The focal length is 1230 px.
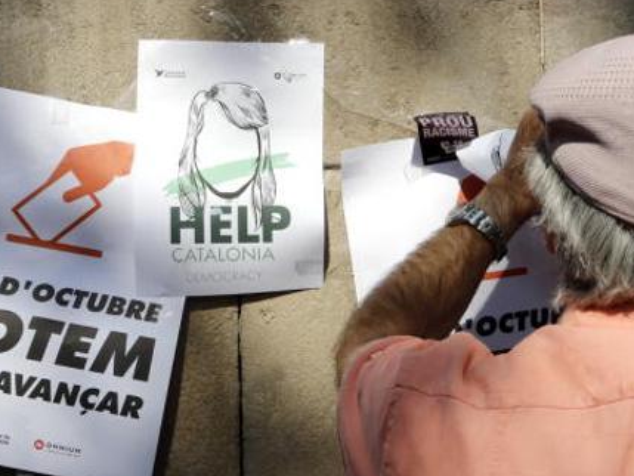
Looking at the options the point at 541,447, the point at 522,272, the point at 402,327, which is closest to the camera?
the point at 541,447

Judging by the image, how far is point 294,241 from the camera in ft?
6.85

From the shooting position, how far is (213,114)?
81.4 inches

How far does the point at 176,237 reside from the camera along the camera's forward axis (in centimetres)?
207

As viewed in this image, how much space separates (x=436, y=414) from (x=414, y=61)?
3.14ft

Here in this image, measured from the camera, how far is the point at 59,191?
2.08 m

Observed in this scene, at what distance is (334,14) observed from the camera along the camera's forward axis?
2099 millimetres

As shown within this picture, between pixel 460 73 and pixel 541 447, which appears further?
pixel 460 73

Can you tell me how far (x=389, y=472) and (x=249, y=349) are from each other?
2.71 ft

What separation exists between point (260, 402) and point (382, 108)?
548 millimetres

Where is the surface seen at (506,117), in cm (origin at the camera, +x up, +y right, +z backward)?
(20, 32, -212)

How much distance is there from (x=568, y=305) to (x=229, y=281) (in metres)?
0.85

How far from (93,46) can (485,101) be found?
67cm

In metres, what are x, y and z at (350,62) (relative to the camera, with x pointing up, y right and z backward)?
(0.30, 0.06, -2.10)

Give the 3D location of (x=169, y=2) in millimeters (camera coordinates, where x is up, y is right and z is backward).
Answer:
(400, -251, -2091)

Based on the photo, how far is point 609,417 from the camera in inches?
48.5

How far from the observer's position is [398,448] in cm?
131

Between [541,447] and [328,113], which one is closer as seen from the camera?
[541,447]

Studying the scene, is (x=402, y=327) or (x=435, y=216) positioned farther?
(x=435, y=216)

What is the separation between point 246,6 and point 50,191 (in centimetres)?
46

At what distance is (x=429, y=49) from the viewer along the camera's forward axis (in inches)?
83.2

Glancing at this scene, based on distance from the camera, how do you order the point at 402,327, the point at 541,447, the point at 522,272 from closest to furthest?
the point at 541,447
the point at 402,327
the point at 522,272

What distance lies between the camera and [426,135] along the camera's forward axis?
206 centimetres
